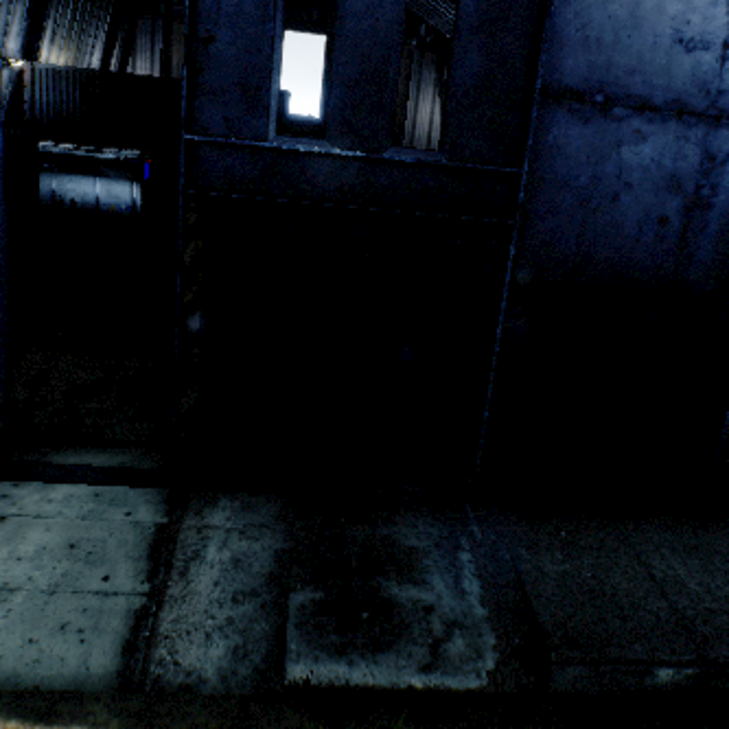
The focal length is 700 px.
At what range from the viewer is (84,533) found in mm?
9555

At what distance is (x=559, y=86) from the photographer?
9141mm

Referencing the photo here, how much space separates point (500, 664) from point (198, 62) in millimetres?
8246

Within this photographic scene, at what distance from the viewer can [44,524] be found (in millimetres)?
9590

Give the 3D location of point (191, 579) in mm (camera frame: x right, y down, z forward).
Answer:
(-2164, 2640, 9202)

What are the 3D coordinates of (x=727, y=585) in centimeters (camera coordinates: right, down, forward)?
(493, 293, 969)

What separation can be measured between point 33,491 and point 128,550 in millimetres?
1886

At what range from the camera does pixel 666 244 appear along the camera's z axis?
32.9ft

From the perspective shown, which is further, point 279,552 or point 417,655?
point 279,552

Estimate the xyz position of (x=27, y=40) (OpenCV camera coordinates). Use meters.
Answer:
(-17.09, -16.58, 34.56)

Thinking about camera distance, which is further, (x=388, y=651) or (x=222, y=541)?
(x=222, y=541)

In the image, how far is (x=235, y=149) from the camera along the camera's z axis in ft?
29.8

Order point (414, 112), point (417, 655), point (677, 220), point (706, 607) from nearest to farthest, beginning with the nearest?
1. point (417, 655)
2. point (706, 607)
3. point (677, 220)
4. point (414, 112)

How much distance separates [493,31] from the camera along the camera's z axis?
28.6 feet

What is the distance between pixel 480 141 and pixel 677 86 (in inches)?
113

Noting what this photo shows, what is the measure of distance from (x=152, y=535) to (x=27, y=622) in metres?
1.70

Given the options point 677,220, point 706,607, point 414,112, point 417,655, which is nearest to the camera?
point 417,655

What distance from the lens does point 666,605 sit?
9190 mm

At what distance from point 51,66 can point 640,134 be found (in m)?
30.9

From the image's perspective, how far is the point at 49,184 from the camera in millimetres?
25162

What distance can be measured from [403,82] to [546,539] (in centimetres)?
4831

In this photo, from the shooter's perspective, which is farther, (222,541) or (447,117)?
(222,541)

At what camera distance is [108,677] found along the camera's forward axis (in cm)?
818
